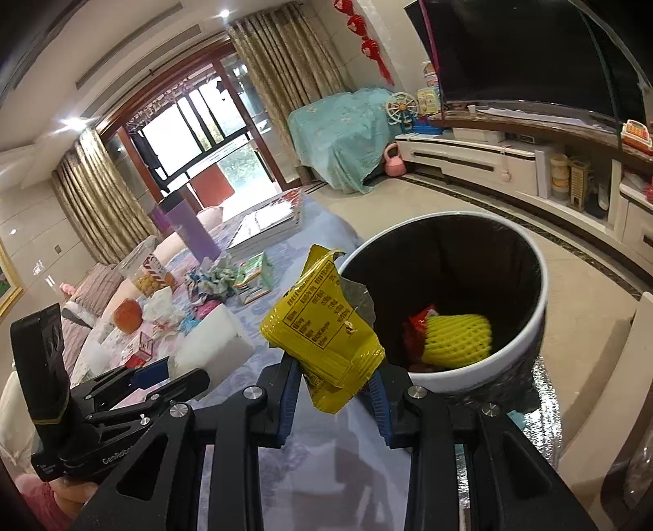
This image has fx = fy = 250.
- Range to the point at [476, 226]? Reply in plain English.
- Measured from the camera, the point at [476, 226] is 21.9 cm away.
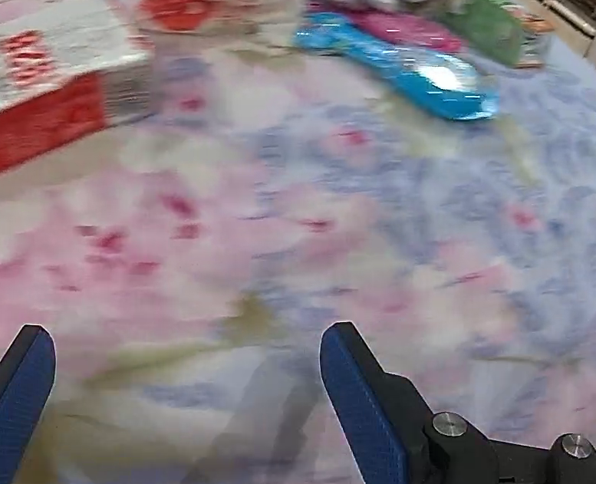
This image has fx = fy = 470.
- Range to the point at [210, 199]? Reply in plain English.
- Measured from the camera, the point at [210, 199] is 17.6 cm away.
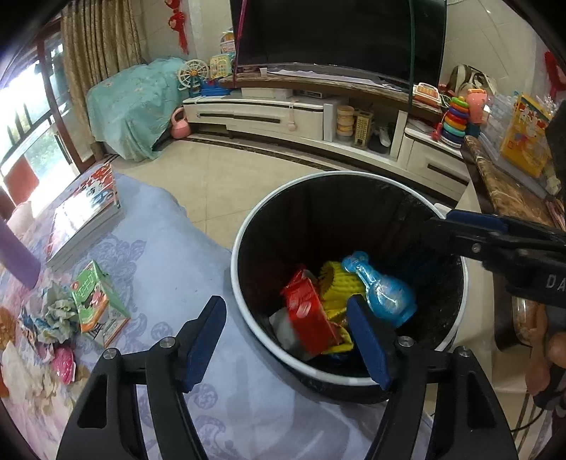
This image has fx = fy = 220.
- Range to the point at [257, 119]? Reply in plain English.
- Measured from the camera, the point at [257, 119] is 119.9 cm away.
